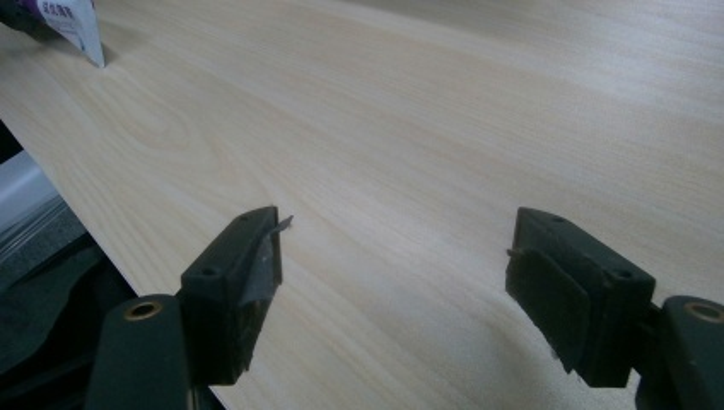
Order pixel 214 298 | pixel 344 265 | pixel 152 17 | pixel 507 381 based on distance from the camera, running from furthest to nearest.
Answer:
pixel 152 17 → pixel 344 265 → pixel 507 381 → pixel 214 298

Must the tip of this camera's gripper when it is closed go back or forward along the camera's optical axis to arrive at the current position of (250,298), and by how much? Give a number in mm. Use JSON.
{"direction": "back", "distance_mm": 38}

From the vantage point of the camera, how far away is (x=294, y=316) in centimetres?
13.6

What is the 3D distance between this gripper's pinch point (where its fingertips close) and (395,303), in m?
0.034

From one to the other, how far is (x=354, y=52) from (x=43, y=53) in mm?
268

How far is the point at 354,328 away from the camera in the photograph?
0.425 feet

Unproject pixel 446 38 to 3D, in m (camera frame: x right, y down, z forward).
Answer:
(0.047, -0.092, 0.205)

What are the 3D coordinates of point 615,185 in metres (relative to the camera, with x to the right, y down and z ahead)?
(0.095, -0.007, 0.137)

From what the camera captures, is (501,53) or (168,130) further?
(168,130)

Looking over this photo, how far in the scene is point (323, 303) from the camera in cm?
13.7

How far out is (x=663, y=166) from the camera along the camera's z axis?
0.138 meters

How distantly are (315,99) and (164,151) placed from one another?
0.087m

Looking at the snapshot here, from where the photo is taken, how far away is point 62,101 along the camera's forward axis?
0.830 feet

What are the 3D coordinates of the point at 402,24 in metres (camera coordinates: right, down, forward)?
(0.024, -0.107, 0.220)

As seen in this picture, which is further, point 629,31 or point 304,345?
point 629,31

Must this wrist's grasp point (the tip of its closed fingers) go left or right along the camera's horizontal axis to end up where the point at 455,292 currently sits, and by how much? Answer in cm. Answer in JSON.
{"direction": "right", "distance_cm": 2.4}

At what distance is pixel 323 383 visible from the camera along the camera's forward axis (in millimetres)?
122

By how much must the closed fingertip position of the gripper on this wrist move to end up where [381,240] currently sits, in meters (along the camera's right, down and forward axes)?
(-0.001, 0.007, 0.033)

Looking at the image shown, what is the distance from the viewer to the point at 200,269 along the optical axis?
66 mm

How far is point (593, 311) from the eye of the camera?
0.225 ft

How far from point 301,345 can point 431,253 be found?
0.188 ft

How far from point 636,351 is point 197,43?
28.9 cm

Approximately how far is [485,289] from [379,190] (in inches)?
2.30

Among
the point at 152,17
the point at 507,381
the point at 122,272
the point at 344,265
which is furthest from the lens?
the point at 152,17

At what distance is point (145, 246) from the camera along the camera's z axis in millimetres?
168

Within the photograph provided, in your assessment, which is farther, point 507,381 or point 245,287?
point 507,381
